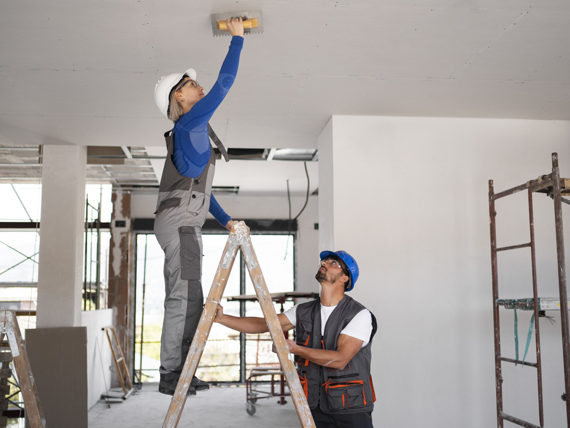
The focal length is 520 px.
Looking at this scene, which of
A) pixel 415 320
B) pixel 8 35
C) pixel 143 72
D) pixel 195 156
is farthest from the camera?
pixel 415 320

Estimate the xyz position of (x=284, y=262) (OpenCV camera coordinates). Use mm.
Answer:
(-17, 839, 9014)

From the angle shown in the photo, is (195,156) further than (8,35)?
No

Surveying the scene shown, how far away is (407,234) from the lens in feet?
14.1

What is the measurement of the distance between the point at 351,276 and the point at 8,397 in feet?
12.6

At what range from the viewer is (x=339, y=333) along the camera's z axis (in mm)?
2659

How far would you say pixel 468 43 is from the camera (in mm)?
3138

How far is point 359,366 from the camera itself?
2624mm

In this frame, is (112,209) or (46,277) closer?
(46,277)

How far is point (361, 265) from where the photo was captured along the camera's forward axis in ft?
13.7

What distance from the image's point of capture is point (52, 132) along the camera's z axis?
461 cm

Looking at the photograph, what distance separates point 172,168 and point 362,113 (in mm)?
2502

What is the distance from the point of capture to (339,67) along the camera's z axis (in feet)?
11.3

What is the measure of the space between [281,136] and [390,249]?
1502mm

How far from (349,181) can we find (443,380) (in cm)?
174

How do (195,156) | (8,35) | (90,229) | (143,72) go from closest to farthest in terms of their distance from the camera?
(195,156), (8,35), (143,72), (90,229)

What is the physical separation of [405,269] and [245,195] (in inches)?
197

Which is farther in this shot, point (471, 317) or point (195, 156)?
point (471, 317)

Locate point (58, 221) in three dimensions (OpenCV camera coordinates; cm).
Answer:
(-215, 7, 484)

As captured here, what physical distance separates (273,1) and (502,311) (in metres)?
3.06

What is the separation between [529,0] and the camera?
268 cm

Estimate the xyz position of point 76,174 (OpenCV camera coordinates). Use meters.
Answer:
(-2.01, -0.38, 4.93)

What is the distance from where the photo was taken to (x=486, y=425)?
4.15 metres
